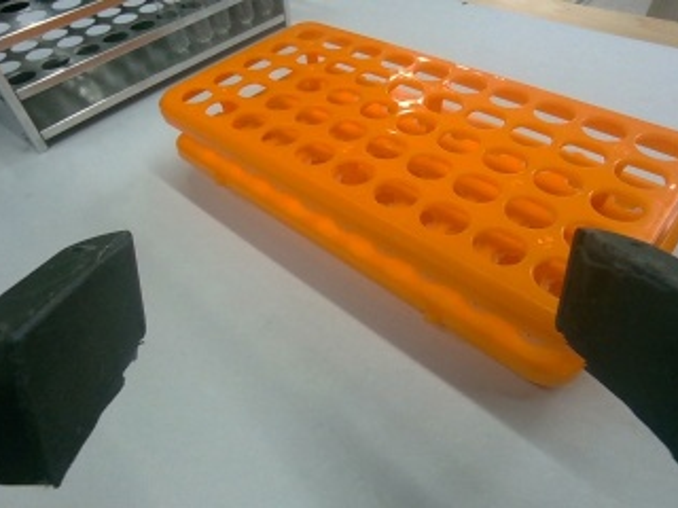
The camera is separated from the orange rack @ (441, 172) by 19.5 centimeters.
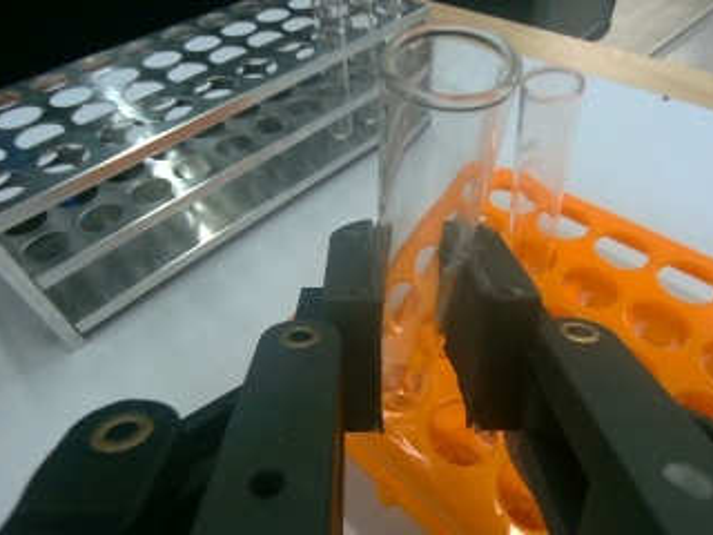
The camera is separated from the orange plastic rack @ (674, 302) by 14.7 centimeters.
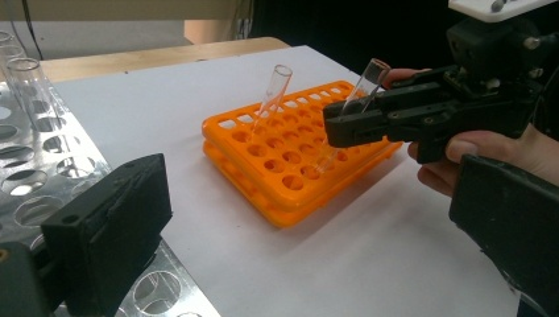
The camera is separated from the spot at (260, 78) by 46.9 centimeters.
